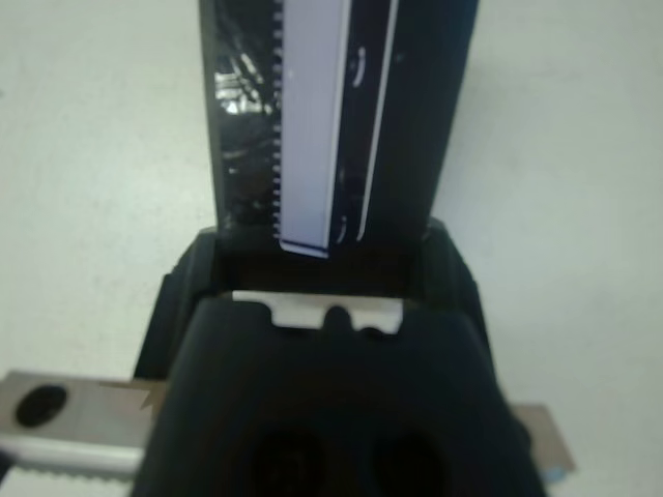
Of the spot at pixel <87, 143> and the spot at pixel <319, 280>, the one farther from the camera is the spot at pixel <87, 143>.
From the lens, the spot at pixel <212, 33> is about 2.5 inches away.
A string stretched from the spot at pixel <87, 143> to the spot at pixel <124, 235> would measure 1.5 inches.
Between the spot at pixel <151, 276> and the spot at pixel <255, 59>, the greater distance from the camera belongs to the spot at pixel <151, 276>.
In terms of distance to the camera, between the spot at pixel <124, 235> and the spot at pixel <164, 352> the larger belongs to the spot at pixel <124, 235>.
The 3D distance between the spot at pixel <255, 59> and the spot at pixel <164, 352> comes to 2.6 inches.
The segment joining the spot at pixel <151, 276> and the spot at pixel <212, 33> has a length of 3.3 inches.
